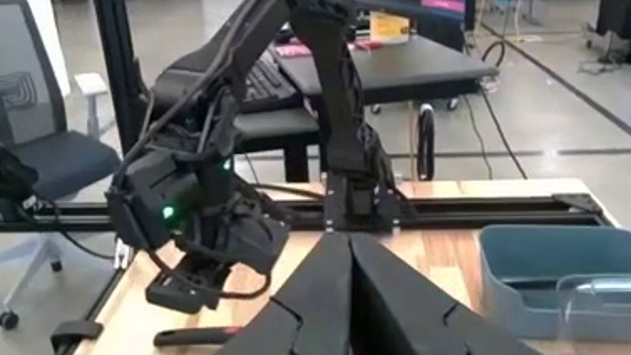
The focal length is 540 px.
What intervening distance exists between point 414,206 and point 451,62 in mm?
538

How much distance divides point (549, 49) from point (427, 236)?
5.325m

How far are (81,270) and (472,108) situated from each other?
2.972 metres

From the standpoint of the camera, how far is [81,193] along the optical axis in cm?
196.8

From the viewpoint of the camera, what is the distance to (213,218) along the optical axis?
0.522m

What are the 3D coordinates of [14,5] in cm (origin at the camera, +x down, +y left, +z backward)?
(-68.1, 119.7, -209.2)

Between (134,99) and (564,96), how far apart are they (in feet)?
13.420

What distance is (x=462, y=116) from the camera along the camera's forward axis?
3918mm

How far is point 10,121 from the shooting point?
7.036 ft

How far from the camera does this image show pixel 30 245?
7.636ft

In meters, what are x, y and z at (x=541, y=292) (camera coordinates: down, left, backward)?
(0.140, -0.277, -0.681)

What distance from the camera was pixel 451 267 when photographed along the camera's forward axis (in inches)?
31.47

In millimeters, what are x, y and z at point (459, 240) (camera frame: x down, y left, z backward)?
(97, -224, -859)

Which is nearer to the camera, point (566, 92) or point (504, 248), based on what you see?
point (504, 248)

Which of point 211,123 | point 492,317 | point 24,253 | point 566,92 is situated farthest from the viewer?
point 566,92

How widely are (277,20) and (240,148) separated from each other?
2.095ft

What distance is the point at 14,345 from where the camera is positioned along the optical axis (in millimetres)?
1884

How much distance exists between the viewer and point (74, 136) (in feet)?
7.473

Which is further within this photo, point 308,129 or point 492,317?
point 308,129

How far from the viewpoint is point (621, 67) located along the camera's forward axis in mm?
4850

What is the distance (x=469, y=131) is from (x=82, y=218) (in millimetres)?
3103

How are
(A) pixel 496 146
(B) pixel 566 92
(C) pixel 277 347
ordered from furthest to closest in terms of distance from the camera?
(B) pixel 566 92 → (A) pixel 496 146 → (C) pixel 277 347
